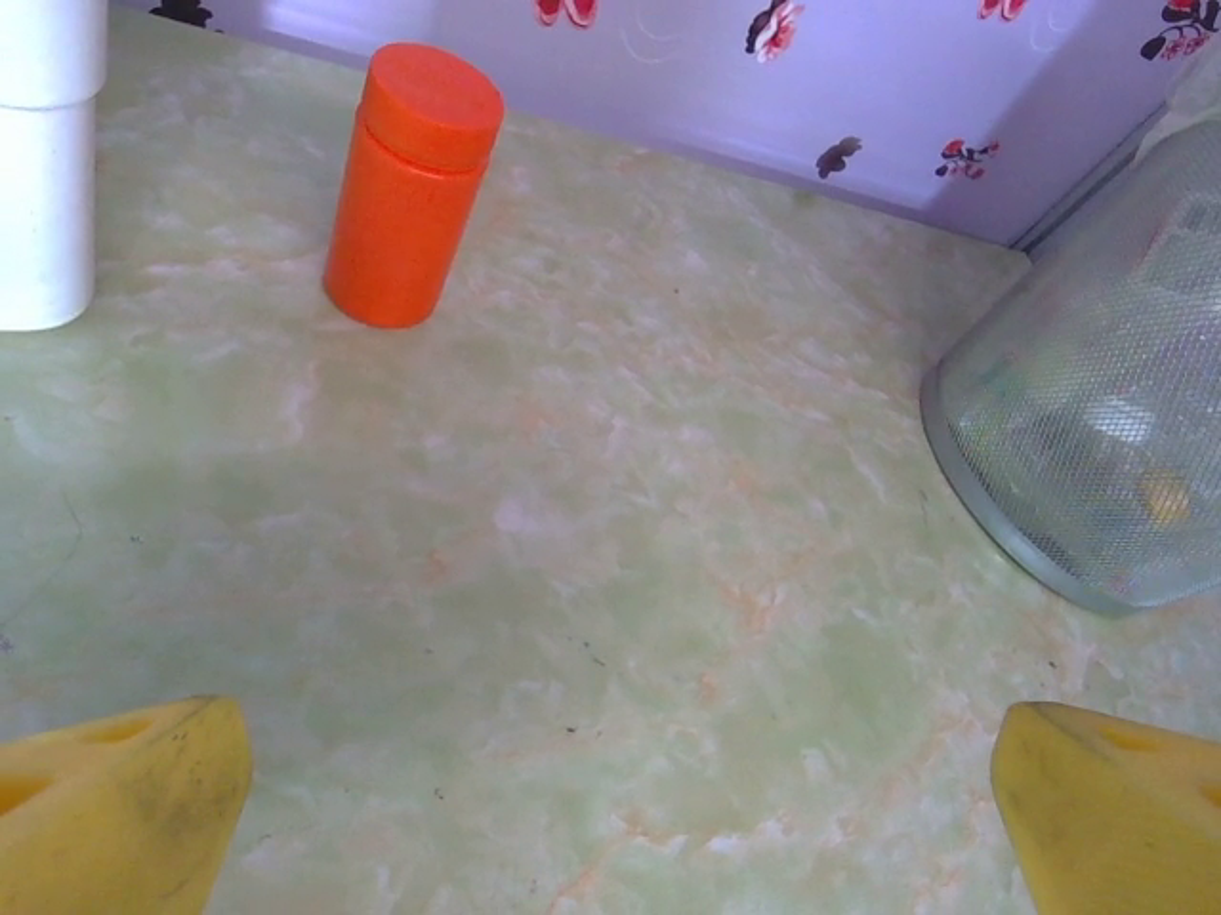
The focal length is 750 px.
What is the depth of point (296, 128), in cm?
39.2
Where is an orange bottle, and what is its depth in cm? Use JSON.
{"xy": [430, 113], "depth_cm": 26.5}
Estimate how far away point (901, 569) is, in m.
0.41
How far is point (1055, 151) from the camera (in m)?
0.70
